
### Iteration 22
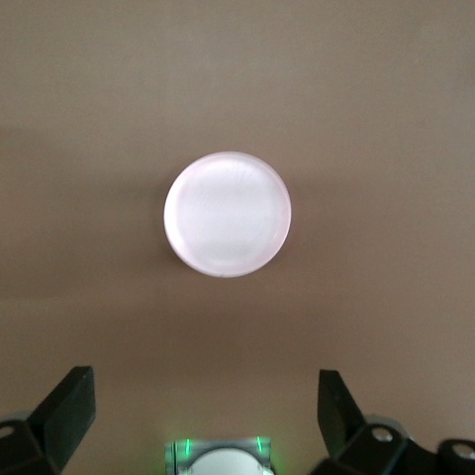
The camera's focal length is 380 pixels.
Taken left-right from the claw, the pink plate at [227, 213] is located 0.3 cm right.

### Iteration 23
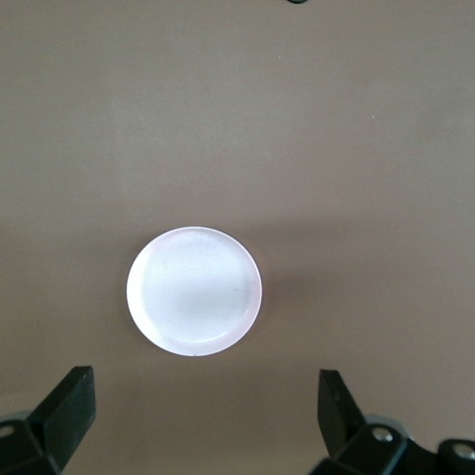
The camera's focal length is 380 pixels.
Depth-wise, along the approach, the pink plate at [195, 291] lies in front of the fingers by 37.6 cm.
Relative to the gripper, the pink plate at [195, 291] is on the left.
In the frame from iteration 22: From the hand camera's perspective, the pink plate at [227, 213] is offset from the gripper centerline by 5.1 cm up.
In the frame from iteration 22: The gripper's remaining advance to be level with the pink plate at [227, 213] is 42.1 cm.
